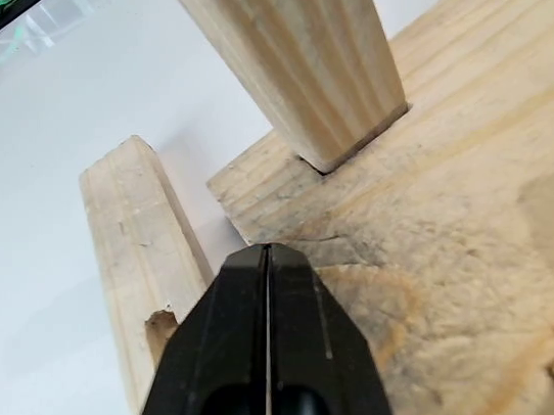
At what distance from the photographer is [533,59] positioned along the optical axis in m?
0.111

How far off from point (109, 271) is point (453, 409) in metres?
0.122

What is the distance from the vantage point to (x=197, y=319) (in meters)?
0.063

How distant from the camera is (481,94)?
110 mm

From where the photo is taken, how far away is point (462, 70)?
119mm

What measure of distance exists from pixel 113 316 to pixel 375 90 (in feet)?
0.405

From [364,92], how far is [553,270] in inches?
2.91

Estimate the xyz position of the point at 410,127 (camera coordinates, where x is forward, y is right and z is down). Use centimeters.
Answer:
(11.3, 4.6, -2.8)

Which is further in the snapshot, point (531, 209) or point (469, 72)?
point (469, 72)

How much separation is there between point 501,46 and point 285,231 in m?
0.102

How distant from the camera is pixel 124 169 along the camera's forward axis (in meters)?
0.152

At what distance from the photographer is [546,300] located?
0.076m

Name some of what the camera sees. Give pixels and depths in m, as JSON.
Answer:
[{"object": "slotted leg", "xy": [289, 46], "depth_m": 0.092}]

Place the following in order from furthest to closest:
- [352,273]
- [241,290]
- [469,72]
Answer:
[469,72] > [352,273] > [241,290]

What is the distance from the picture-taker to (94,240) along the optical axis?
0.438 feet

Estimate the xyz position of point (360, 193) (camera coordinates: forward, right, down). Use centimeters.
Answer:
(10.6, 2.8, -0.4)

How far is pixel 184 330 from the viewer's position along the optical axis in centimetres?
6.1

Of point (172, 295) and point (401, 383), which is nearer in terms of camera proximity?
point (401, 383)
